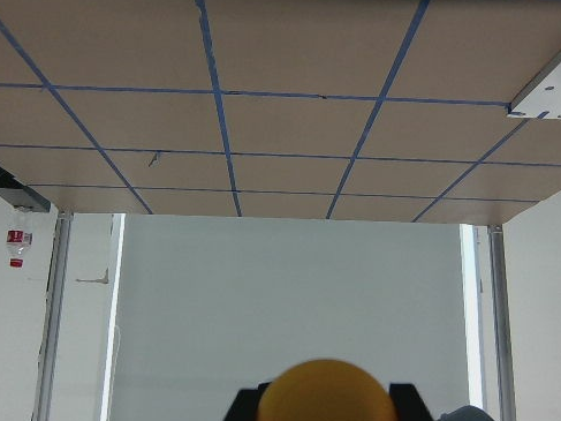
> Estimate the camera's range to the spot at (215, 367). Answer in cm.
Maybe 254.9 cm.
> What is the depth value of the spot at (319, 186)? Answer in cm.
I'd estimate 119.7 cm.
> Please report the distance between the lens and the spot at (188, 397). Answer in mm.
The camera is 2519 mm from the spot at (188, 397).
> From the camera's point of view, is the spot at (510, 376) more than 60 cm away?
Yes
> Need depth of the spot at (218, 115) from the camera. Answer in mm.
Its depth is about 858 mm.
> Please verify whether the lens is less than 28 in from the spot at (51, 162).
No
